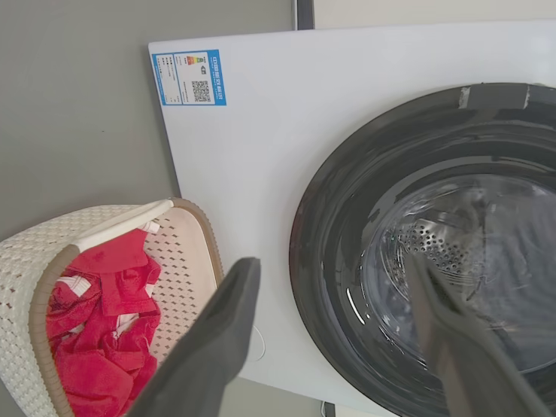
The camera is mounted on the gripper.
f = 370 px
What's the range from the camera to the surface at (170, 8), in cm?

approximately 57.5cm

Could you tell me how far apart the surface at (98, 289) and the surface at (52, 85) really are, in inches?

approximately 8.9in

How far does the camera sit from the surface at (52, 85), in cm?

approximately 43.5cm

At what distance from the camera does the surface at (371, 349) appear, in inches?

approximately 20.9in

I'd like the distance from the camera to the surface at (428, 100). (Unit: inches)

approximately 14.9in

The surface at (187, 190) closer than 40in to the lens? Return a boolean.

true

